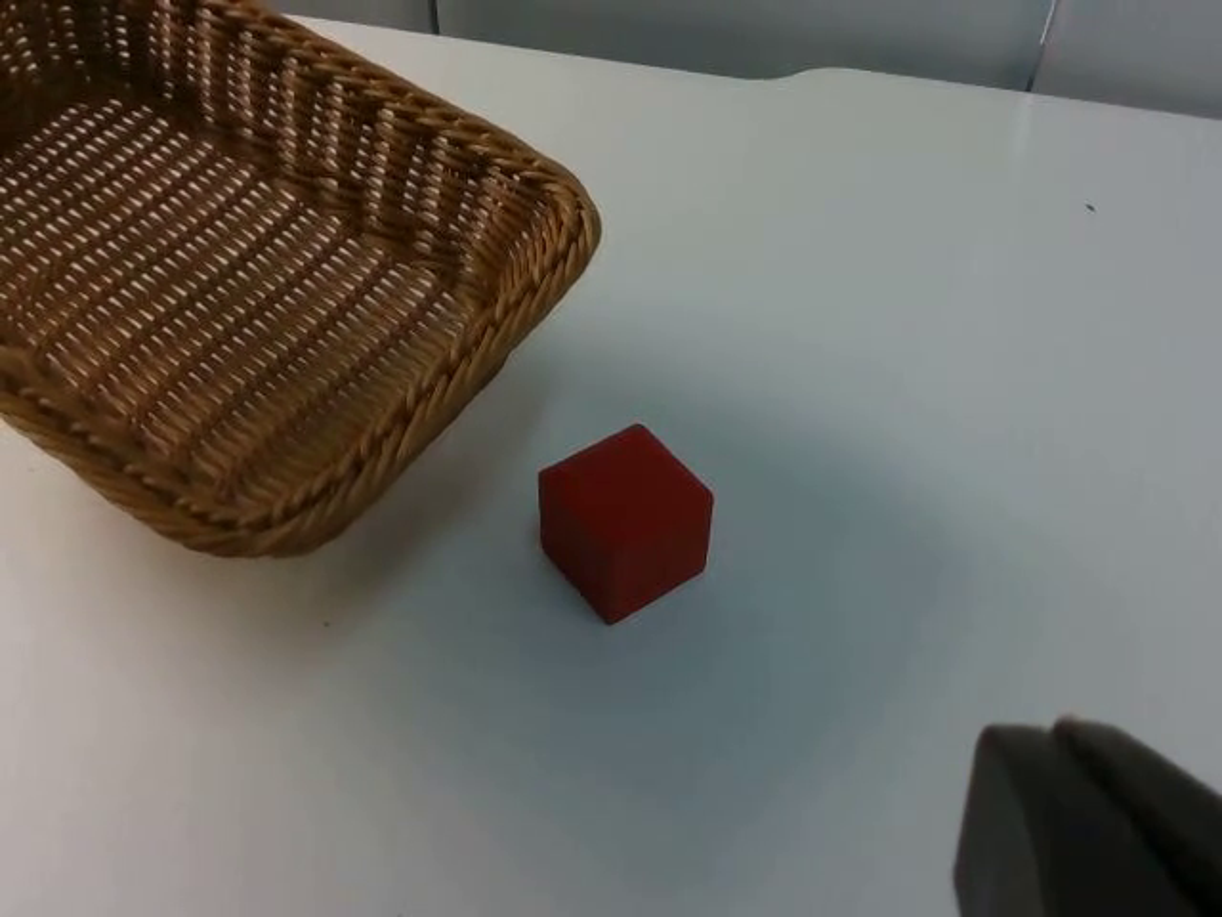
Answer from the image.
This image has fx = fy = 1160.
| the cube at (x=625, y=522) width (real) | 7.1 cm |
